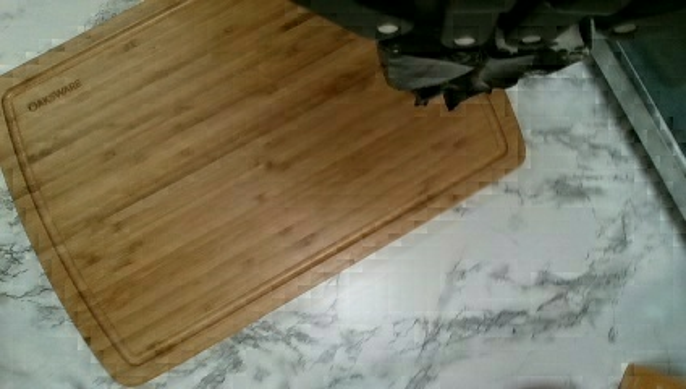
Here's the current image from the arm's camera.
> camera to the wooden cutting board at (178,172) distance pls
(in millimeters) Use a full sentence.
Looking through the camera, the wooden cutting board at (178,172) is about 431 mm away.
